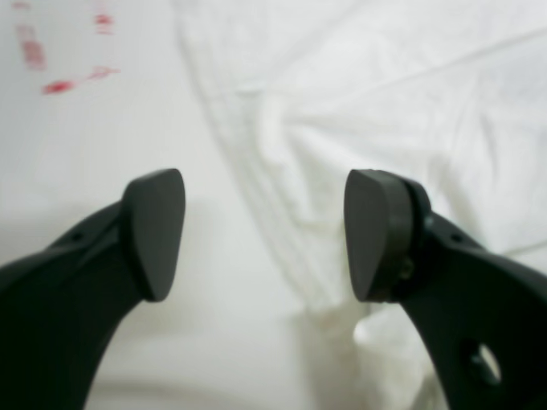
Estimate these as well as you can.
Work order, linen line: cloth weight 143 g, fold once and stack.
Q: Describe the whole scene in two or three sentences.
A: Two dark gripper fingers reach in from the lower left and lower right, held apart. Beyond them, a creased white cloth lies on a pale flat surface. A few blurry red and pink marks show on the surface at the upper left.
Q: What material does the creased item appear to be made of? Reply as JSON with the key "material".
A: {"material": "fabric"}
Q: Which one is deeper in the image, the spot at pixel <415, 86> or the spot at pixel <205, 205>?
A: I'd go with the spot at pixel <205, 205>.
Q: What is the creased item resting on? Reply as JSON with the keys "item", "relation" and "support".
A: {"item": "creased item", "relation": "on", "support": "flat white surface with red marks"}
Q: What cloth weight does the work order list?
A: 143 g
